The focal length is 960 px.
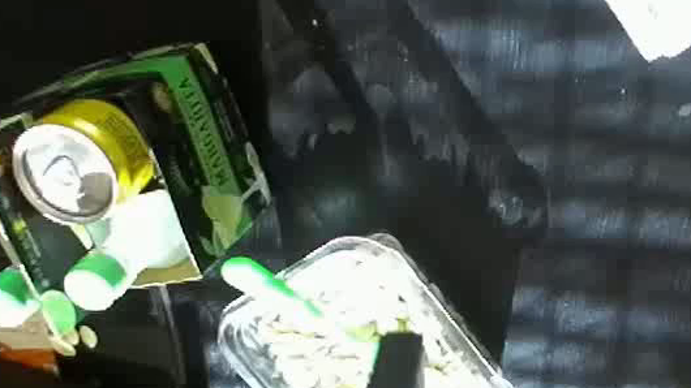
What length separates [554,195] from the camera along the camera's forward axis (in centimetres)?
59.7

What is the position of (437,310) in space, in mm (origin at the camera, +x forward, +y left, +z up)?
(580, -56, -71)

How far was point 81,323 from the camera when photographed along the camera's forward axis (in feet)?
2.475

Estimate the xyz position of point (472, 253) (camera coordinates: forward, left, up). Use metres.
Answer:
(0.633, -0.085, -0.040)

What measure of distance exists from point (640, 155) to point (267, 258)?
266 millimetres

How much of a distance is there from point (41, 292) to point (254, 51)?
0.634 feet

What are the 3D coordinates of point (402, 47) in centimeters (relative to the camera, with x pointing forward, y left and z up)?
(58.8, -3.5, 8.9)

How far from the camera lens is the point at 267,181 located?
0.658 metres

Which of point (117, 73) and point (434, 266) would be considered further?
point (434, 266)

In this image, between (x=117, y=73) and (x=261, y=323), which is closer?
(x=117, y=73)

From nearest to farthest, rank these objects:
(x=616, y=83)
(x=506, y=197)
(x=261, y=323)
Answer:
(x=616, y=83), (x=506, y=197), (x=261, y=323)

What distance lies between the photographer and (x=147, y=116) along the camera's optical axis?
21.19 inches

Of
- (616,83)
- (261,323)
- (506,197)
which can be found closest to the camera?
(616,83)

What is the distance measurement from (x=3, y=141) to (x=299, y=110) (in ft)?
0.588

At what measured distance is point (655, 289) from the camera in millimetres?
601

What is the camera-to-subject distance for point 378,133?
2.027 feet

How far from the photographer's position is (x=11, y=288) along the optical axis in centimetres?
69.9

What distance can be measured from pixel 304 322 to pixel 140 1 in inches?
8.89

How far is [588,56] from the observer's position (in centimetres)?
55.2

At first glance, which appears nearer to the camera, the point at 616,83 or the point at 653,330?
the point at 616,83

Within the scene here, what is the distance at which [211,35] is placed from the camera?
62.5 cm

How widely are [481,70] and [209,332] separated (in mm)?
294

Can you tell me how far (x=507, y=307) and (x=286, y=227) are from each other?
6.35 inches
